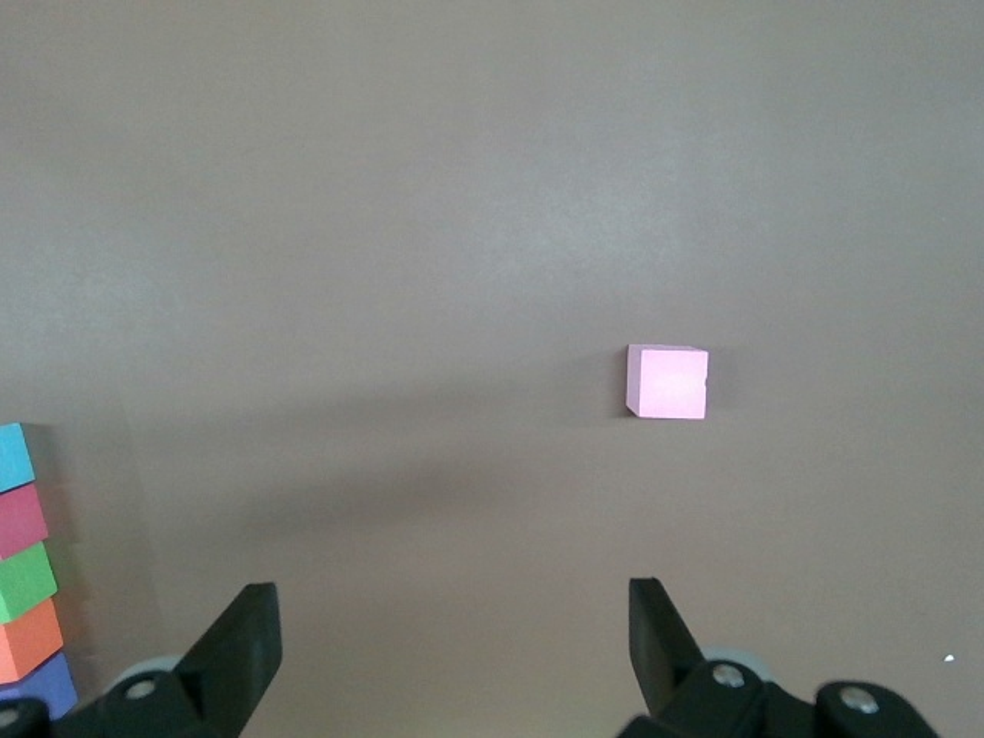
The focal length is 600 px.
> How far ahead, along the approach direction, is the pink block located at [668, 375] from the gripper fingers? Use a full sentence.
The gripper's remaining advance to be level with the pink block located at [668, 375] is 14.5 inches.
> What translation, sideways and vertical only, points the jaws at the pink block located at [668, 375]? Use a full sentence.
The horizontal and vertical correction to target the pink block located at [668, 375] is 6.6 inches to the right and 0.5 inches up.
